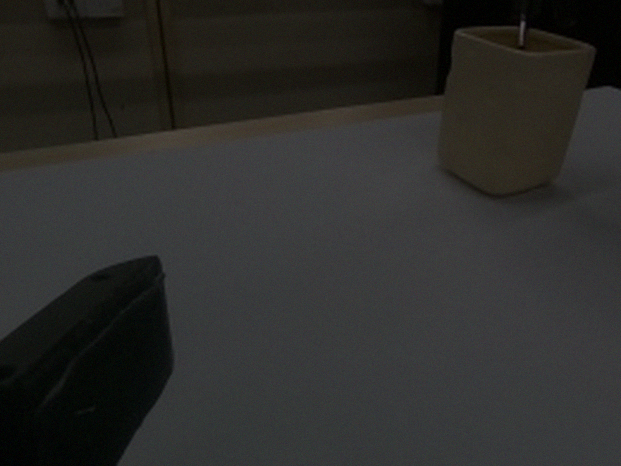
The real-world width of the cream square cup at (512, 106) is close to 99 mm.
